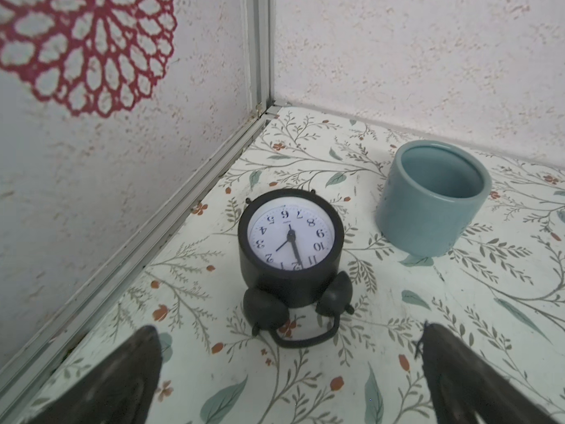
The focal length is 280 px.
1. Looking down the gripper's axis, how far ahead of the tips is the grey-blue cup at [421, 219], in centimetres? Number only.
12.8
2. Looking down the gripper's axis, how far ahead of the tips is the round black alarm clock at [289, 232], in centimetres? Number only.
12.8
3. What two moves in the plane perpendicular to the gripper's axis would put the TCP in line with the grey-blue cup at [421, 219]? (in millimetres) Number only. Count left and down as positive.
[-105, 39]
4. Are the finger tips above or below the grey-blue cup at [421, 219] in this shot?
below
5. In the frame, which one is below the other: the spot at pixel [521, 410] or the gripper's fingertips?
the spot at pixel [521, 410]
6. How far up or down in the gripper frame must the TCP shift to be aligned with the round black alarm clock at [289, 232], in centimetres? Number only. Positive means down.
5.1
